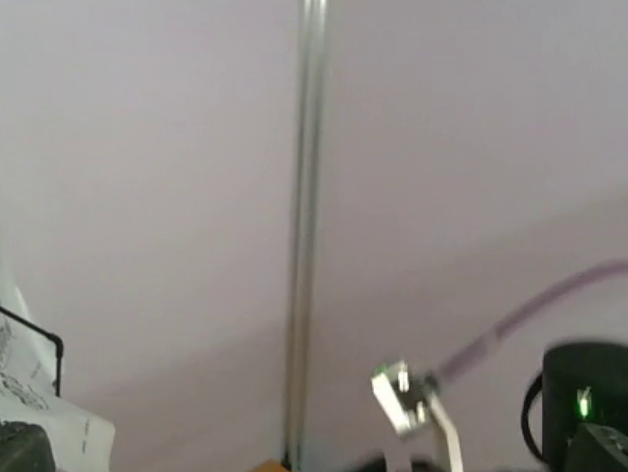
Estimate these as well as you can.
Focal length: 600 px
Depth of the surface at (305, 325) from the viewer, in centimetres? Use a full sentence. The z-distance from the camera to the surface at (305, 325) is 96 cm.
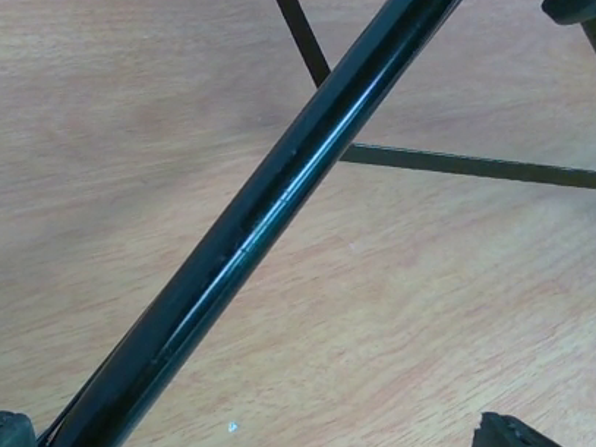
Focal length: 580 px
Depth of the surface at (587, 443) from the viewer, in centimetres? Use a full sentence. The z-distance from the camera to the surface at (587, 443) is 27 cm.
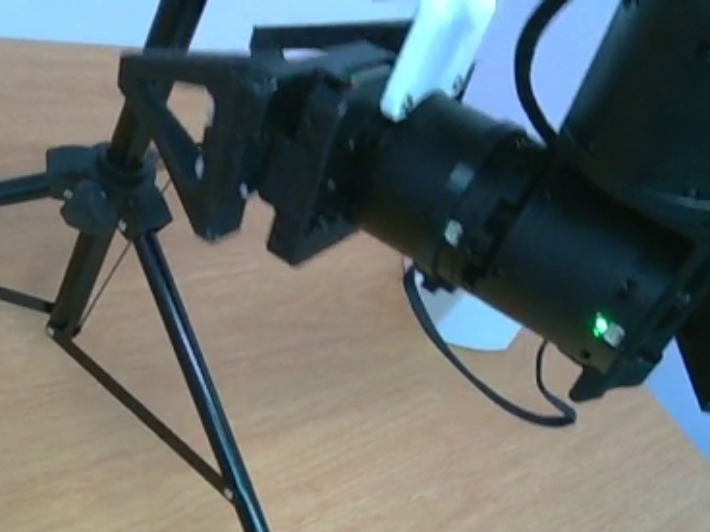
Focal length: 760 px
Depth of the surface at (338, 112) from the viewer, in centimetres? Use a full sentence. The z-distance from the camera to the surface at (338, 112) is 24 cm.
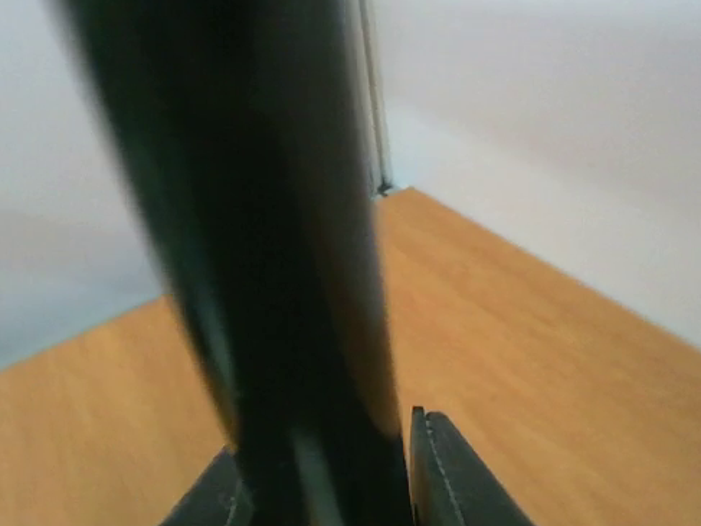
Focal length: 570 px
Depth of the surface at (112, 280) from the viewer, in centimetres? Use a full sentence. The z-distance from the camera to the surface at (112, 280) is 68 cm.
